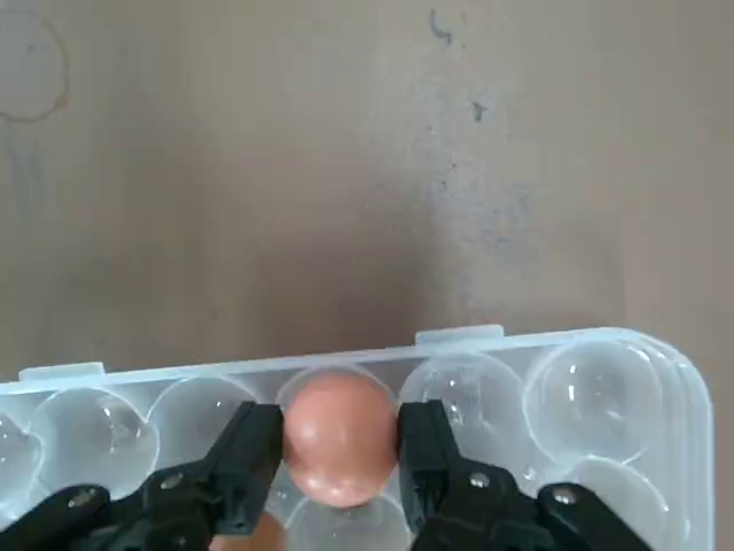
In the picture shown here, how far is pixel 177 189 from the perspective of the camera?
0.18 metres

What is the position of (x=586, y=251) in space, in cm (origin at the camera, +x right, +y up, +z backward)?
(8.9, 1.2, -18.1)

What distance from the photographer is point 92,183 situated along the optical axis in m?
0.18

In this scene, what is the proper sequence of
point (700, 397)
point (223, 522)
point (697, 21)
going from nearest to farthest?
1. point (223, 522)
2. point (700, 397)
3. point (697, 21)

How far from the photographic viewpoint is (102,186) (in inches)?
7.27

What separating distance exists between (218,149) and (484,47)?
4.48 inches

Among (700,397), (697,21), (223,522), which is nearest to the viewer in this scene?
(223,522)

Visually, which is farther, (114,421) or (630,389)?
(114,421)

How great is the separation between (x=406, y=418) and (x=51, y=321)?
0.17 metres

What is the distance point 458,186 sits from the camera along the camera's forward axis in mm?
180

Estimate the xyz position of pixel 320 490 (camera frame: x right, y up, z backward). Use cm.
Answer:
(-1.4, -6.0, -12.7)

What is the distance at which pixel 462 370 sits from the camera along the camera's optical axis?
16.7cm

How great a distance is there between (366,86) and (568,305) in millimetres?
122

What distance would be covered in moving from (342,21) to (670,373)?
17.8cm

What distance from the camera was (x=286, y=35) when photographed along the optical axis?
0.17 m

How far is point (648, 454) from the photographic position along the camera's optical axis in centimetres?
16.4

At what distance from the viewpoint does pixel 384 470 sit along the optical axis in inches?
5.10

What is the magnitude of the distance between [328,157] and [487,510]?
13.9 cm

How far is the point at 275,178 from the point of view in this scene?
0.597 feet

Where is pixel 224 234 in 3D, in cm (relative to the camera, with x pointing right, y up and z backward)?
(-6.1, 1.9, -18.5)

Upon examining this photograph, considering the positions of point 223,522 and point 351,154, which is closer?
point 223,522

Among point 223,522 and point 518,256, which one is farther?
point 518,256

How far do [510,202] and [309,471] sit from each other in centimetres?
12.6
